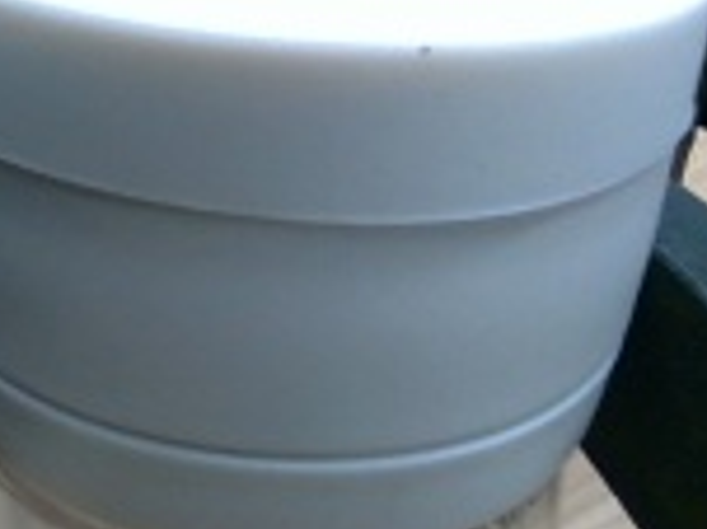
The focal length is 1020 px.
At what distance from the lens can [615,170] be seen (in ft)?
0.209

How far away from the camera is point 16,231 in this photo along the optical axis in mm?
60

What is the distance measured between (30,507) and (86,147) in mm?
31

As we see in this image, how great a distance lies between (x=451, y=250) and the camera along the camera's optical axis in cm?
5.9

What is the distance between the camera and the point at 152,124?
0.174ft

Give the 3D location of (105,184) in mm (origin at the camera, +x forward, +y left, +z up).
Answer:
(55, 14, 4)

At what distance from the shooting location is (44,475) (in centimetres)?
6.9

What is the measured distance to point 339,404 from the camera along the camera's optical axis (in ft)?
0.207

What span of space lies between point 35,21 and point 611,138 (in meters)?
0.034

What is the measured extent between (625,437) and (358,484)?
0.033 meters

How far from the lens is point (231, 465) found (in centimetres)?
6.5

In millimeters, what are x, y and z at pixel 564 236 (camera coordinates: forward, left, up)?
(64, -12, 2)

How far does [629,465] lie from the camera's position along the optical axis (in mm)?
91

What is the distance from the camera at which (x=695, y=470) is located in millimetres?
83

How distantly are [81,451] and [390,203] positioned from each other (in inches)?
1.07

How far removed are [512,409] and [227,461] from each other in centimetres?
1.9

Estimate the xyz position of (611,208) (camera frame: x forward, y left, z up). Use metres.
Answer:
(0.066, -0.015, 0.004)

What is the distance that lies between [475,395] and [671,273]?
25 mm
